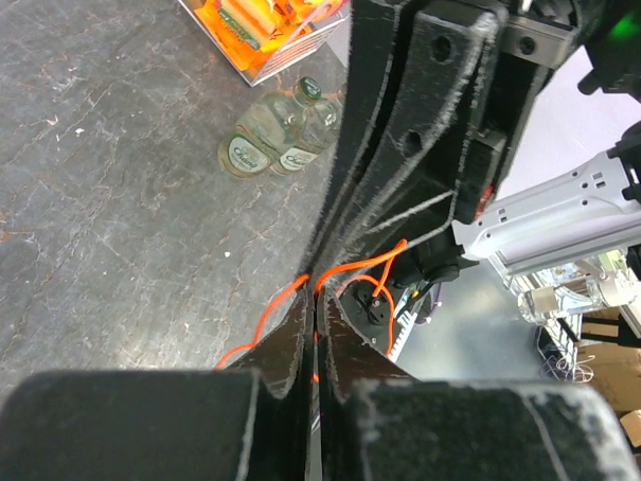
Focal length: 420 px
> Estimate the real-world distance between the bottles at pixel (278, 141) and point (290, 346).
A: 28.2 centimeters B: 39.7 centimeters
B
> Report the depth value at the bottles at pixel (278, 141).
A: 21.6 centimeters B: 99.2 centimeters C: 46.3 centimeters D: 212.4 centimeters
C
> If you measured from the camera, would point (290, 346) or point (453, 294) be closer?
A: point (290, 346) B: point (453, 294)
A
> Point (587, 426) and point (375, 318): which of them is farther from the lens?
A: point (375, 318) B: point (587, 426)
A
